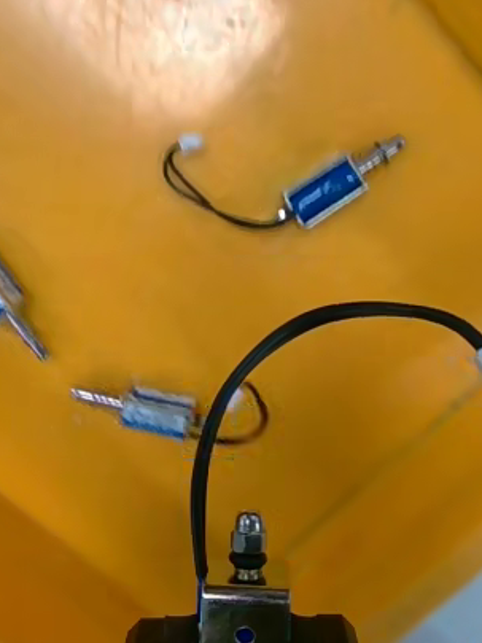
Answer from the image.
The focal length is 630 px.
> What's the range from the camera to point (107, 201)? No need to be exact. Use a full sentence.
Relative to the camera, point (107, 201) sits at a depth of 25 cm.
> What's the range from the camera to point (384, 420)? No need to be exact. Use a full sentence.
Relative to the camera, point (384, 420) sits at a depth of 28 cm.
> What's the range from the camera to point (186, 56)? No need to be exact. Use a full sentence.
Relative to the camera, point (186, 56) sits at a depth of 24 cm.
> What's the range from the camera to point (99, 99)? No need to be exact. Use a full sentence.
Relative to the camera, point (99, 99) sits at a depth of 24 cm.
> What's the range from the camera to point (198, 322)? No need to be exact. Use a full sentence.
Relative to the camera, point (198, 322) sits at a depth of 26 cm.
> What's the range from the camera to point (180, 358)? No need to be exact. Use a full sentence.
Relative to the camera, point (180, 358) sits at a depth of 27 cm.
